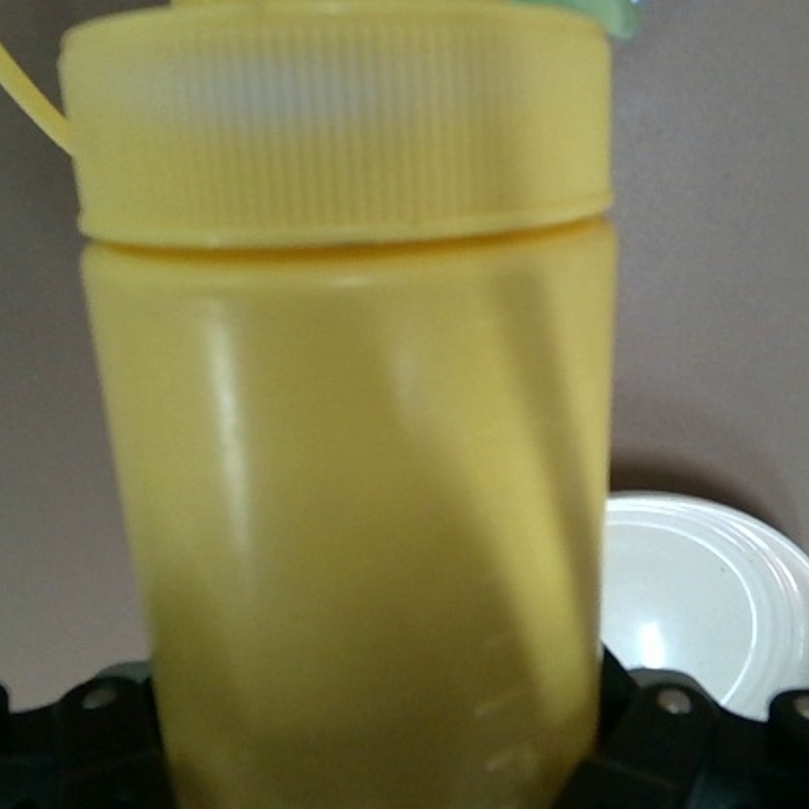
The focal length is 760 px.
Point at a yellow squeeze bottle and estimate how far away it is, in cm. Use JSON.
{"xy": [342, 151], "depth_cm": 6.3}
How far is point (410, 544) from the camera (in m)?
0.073
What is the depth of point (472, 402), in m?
0.072
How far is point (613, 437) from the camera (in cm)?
30.5
